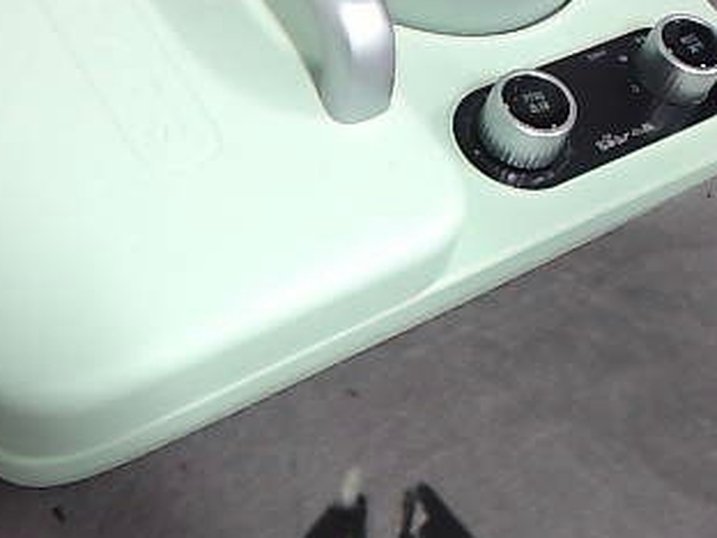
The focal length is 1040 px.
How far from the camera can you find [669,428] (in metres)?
0.412

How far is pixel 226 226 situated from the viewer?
0.308 m

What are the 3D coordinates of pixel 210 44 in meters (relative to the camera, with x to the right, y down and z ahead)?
(-0.048, -0.073, 0.342)

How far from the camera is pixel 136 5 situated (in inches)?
13.56

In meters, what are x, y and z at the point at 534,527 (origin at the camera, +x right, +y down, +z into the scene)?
(0.064, 0.094, 0.378)

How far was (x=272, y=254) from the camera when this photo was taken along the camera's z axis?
0.306 m

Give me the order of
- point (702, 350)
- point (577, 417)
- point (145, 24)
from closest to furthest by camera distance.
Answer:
point (145, 24)
point (577, 417)
point (702, 350)

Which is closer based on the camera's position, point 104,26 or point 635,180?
point 104,26

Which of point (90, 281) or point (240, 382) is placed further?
point (240, 382)

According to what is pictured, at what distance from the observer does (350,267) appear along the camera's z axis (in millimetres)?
312

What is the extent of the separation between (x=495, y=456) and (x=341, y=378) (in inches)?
2.55

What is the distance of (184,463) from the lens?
36.4cm

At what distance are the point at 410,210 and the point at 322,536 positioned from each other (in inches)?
8.83

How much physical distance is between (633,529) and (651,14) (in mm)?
219

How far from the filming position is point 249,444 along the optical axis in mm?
372

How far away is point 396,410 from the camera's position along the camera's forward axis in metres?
0.391

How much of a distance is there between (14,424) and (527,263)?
189mm

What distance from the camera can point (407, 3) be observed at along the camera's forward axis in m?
0.407

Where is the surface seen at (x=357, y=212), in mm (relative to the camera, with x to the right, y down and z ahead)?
(0, -17, 320)

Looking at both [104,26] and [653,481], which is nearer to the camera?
[104,26]

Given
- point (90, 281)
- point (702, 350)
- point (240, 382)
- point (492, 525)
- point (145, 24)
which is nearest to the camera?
point (90, 281)

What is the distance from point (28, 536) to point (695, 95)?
0.299 metres
